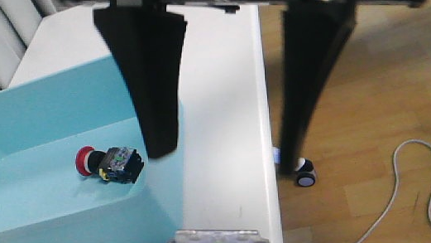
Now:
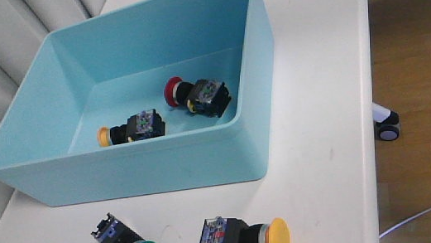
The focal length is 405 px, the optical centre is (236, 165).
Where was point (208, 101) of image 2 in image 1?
[121, 169]
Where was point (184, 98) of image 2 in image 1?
[96, 166]
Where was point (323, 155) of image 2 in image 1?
[234, 214]
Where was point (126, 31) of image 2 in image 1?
[34, 105]
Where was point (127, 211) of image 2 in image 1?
out of view
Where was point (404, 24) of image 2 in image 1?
hidden
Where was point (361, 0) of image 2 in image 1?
[258, 70]
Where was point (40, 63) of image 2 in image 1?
out of view
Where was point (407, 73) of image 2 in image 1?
[317, 123]
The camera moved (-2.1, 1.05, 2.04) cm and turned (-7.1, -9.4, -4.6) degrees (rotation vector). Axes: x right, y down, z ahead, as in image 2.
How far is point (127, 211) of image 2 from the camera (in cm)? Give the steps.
In image 1: out of view, so can't triangulate
Depth ≈ 45.4 cm
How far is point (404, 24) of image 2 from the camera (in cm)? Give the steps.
In image 1: hidden, so can't triangulate
Depth ≈ 142.7 cm
